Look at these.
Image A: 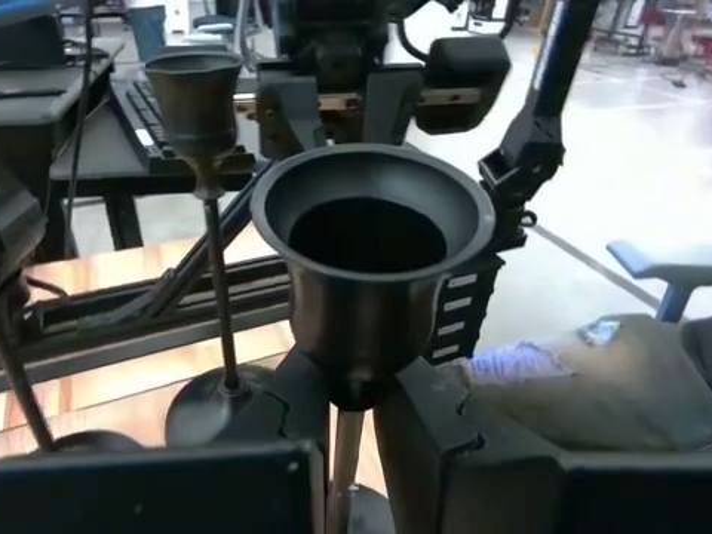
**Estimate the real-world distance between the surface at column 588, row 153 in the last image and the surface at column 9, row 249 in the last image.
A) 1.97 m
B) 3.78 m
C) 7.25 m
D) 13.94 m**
B)

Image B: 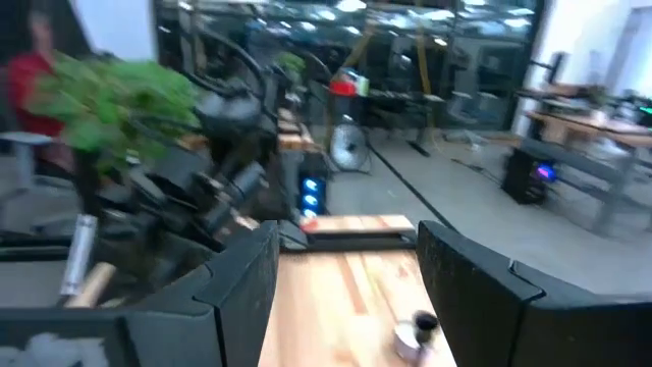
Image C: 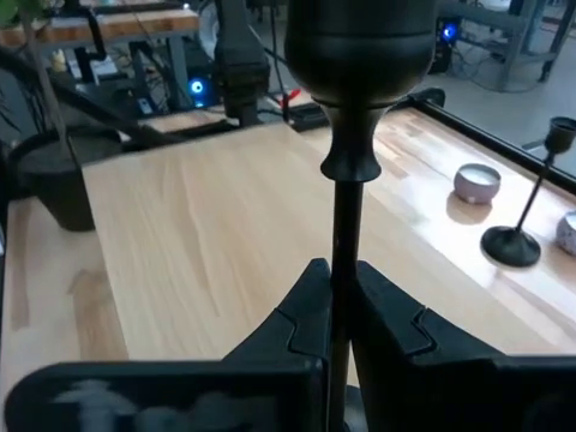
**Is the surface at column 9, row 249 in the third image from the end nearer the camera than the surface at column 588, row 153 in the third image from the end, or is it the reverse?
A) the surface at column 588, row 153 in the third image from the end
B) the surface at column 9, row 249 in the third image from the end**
B)

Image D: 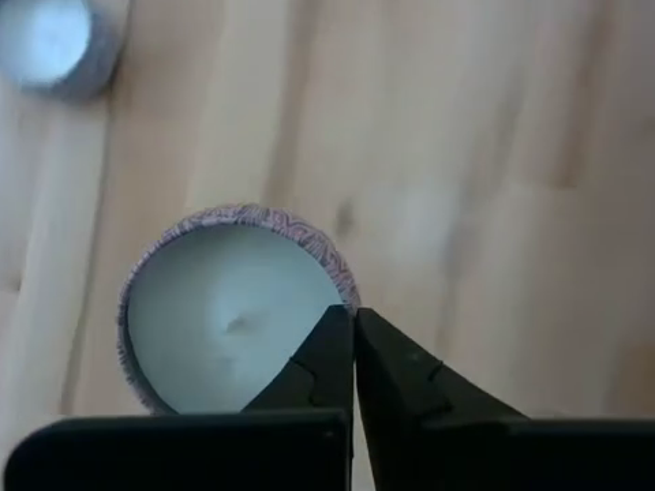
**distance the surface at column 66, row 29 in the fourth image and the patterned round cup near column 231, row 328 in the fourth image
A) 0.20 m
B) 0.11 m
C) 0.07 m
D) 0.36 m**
A)

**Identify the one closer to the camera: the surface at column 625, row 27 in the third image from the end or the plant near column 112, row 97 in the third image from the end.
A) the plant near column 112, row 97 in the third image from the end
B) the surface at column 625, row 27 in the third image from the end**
A)

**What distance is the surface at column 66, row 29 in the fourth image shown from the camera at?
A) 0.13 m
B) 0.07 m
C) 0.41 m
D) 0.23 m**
D)

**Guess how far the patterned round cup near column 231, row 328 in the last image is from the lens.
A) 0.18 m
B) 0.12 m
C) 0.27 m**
B)

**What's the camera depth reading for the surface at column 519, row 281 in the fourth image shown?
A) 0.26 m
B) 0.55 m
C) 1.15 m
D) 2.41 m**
A)

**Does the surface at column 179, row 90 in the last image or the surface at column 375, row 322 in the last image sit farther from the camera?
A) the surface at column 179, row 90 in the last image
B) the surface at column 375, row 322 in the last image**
A)

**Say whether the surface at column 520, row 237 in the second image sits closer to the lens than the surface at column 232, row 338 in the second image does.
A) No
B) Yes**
A)

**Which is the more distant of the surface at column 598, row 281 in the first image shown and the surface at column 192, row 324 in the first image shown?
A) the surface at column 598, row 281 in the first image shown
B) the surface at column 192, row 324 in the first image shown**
A)

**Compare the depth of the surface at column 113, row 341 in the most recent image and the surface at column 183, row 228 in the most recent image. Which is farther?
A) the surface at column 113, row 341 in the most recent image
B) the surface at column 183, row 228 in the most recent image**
A)

